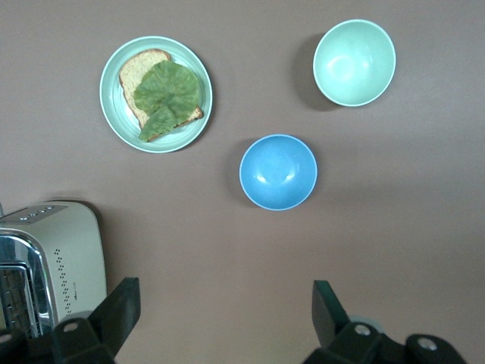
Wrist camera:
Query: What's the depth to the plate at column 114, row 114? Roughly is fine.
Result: 53 cm
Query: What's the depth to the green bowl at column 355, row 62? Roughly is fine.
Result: 52 cm
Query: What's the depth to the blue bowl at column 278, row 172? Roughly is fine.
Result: 55 cm
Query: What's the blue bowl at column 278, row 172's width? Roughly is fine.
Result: 14 cm
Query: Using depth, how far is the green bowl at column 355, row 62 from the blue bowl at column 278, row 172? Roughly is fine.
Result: 24 cm
